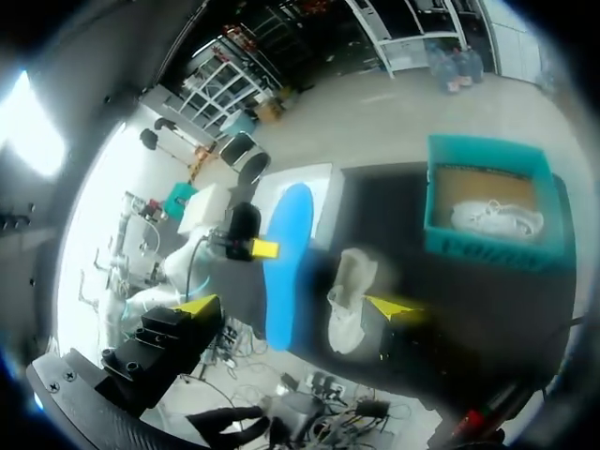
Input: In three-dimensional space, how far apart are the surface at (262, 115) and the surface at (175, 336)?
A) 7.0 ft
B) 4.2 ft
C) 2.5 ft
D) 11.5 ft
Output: D
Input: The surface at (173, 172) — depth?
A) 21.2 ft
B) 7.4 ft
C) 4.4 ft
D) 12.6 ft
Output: D
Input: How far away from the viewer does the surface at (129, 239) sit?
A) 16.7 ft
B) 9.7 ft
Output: B
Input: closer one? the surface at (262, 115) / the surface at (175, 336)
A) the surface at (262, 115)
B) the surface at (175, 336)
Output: B
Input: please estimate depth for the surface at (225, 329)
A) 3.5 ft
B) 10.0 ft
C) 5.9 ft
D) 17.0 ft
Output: C
